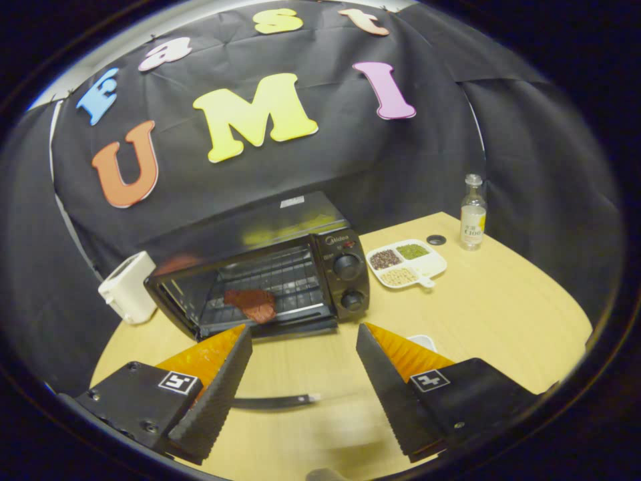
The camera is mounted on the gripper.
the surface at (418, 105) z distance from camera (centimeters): 57.1
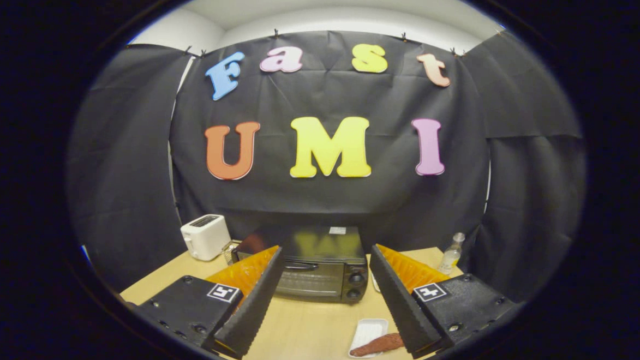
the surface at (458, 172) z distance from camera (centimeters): 67.1
